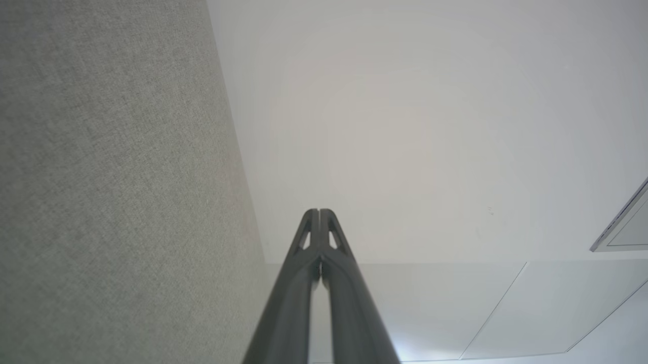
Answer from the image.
Please tell me the depth of the point at (x=45, y=254) as seen from the camera.
Answer: 10.8 cm
In terms of depth, which comes first from the camera: the point at (x=104, y=275) or the point at (x=142, y=293)?
Answer: The point at (x=104, y=275)
Of the point at (x=57, y=214) and the point at (x=130, y=69), which one is farther from the camera?
Answer: The point at (x=130, y=69)
Please report the distance between the lens and the point at (x=107, y=149).
Answer: 14.0 cm
